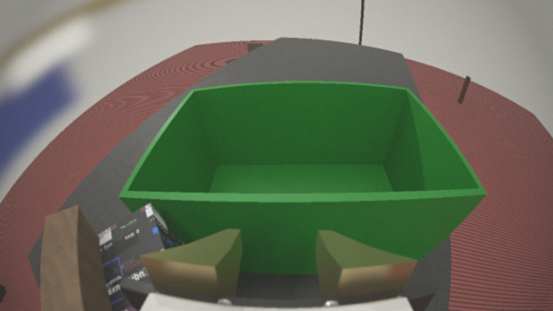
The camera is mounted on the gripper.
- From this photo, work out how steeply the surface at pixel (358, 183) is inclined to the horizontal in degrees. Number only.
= 0
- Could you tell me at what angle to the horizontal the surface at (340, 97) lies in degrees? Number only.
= 90
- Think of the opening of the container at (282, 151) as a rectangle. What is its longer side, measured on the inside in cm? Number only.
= 34.1
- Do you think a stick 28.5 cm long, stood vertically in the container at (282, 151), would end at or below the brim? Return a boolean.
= False
